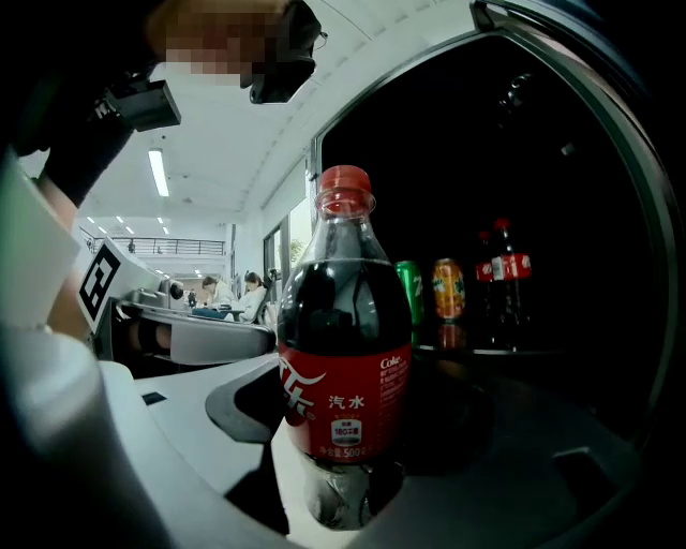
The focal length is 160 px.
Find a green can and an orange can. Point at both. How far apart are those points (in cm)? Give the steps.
Green can: pixel (408, 269), depth ≈ 26.6 cm
Orange can: pixel (448, 279), depth ≈ 26.0 cm
Offset across the image ≈ 7.7 cm
Depth offset = 26.6 - 26.0 = 0.6 cm
Straight-line distance = √(offset across the image² + depth offset²) = √(7.7² + 0.6²) = 7.7 cm
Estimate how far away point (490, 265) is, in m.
0.215
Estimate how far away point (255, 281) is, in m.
1.788
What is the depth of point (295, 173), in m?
1.990
